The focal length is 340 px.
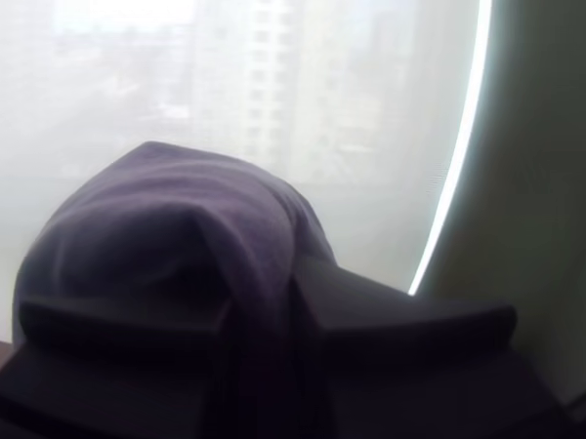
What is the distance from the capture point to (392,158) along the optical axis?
55.4cm

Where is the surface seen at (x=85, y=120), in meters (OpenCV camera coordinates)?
(-0.305, -0.137, 0.409)

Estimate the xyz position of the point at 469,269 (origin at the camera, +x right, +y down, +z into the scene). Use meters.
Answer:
(0.377, 0.119, 0.647)

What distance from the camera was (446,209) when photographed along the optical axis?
637mm

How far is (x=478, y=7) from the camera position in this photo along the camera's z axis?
43.1 cm

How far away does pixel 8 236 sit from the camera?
473 mm

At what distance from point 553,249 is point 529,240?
5.5 cm

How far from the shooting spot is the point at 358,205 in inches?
23.28

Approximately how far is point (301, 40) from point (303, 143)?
0.519ft

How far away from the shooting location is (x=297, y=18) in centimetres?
40.0

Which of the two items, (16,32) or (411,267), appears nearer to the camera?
(16,32)

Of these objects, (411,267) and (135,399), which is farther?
(411,267)

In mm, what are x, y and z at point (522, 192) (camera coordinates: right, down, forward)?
(433, -32, 525)

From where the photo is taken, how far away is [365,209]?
1.965 feet

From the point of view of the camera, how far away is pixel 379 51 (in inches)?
17.65

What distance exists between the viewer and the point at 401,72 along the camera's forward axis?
1.555ft

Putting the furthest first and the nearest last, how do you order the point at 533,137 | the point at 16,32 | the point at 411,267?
the point at 411,267 → the point at 533,137 → the point at 16,32

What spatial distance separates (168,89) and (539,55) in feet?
2.035

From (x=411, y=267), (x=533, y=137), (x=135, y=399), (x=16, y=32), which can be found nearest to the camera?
(x=135, y=399)

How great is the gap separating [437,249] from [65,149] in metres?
0.730

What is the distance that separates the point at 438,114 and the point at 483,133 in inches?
4.55

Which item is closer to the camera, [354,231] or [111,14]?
[111,14]

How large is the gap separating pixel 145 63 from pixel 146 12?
0.074 m
